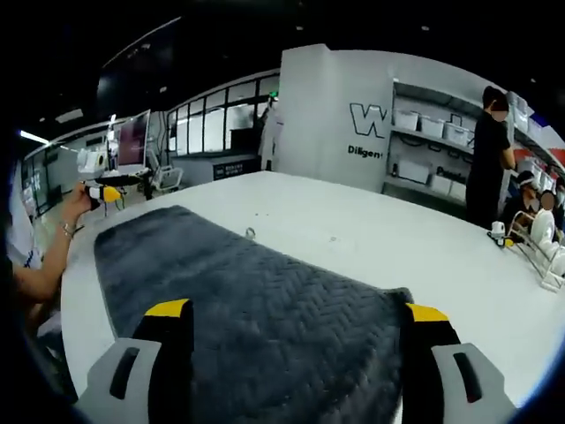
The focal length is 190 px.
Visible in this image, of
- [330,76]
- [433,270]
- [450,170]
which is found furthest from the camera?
[330,76]

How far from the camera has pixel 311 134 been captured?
2492 millimetres

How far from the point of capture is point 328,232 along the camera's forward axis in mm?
460

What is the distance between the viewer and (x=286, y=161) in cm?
276.1

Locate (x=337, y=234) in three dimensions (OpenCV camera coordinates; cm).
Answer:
(11.1, 3.5, 45.2)

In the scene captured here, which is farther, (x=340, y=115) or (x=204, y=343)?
(x=340, y=115)

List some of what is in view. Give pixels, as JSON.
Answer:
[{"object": "rack", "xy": [543, 256]}]

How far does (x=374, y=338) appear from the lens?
18.3 cm

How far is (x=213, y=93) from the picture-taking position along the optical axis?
150.82 inches

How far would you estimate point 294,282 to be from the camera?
28.4cm

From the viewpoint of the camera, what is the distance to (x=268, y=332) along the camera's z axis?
0.639ft

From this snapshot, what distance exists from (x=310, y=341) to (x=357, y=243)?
28.0 centimetres

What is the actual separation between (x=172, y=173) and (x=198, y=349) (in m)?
2.553

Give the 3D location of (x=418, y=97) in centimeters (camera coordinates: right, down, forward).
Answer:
(158.5, -154.1, 156.7)

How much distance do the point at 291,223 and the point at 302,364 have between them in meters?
0.366

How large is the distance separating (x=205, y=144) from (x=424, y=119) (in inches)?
197.48

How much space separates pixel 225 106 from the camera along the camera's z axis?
3787 millimetres

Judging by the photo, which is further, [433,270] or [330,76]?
[330,76]
